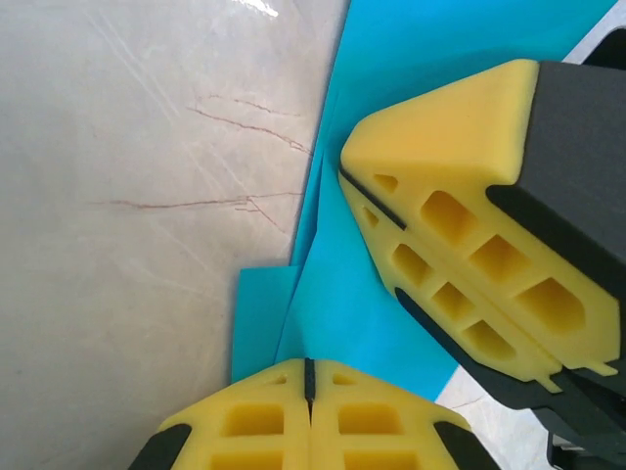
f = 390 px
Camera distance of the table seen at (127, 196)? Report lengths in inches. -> 2.5 inches
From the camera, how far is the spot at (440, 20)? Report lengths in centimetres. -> 10.7 centimetres
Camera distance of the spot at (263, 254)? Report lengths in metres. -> 0.083 metres
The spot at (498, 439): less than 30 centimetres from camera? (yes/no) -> yes
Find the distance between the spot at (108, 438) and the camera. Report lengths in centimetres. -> 6.7 centimetres
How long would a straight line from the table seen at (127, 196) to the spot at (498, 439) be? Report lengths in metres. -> 0.204 metres
